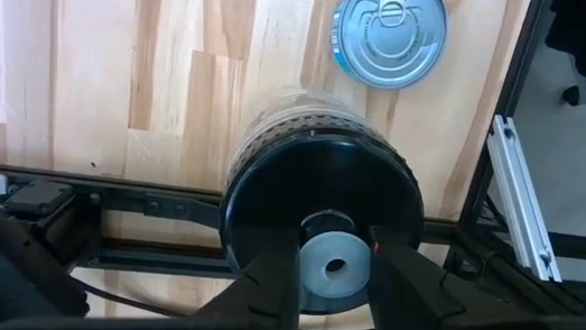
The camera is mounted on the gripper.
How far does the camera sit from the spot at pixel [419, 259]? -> roughly 3.2 inches
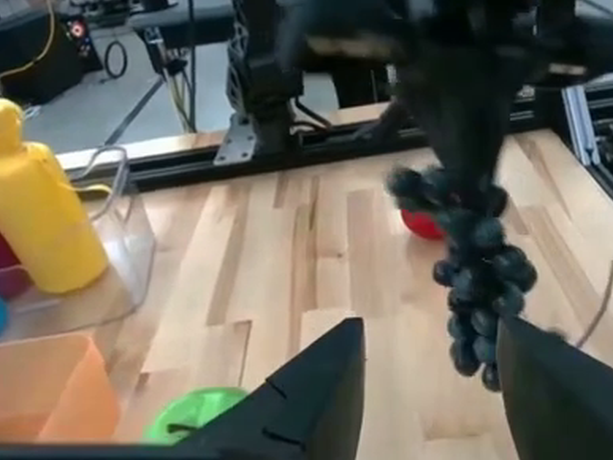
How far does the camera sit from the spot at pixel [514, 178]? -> roughly 22.0 inches
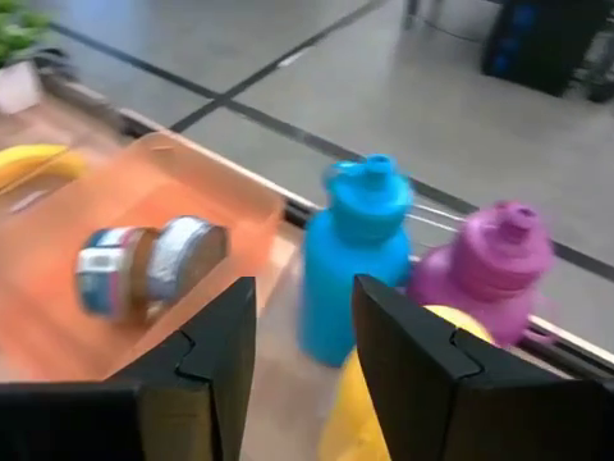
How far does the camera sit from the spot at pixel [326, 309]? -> roughly 11.6 inches
